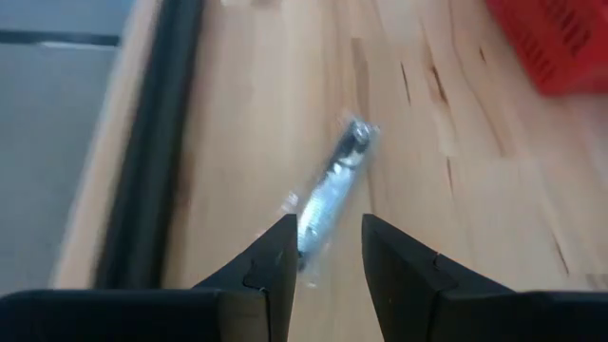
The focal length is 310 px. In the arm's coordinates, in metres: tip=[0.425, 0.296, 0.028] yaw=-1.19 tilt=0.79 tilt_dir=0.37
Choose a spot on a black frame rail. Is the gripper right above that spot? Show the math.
Black frame rail: at (152, 142)
Going straight down, the gripper lands at: (327, 248)
Gap right in the image ~ -0.082 m
Gap up in the image ~ 0.045 m
Image right, in the arm's axes = (cos(yaw), sin(yaw)) = (cos(-1.19), sin(-1.19)) = (0.372, -0.928)
Image up, in the arm's axes = (-sin(yaw), cos(yaw)) = (0.928, 0.372)
Move = gap right * image right + gap up * image up = -0.082 * (0.372, -0.928) + 0.045 * (0.928, 0.372) = (0.011, 0.093) m
Goal = tip + move = (0.425, 0.296) + (0.011, 0.093) = (0.436, 0.389) m
Length of the move = sqrt(0.011**2 + 0.093**2) = 0.094 m
Lined up (within 0.02 m)? 0.094 >= 0.02, so no
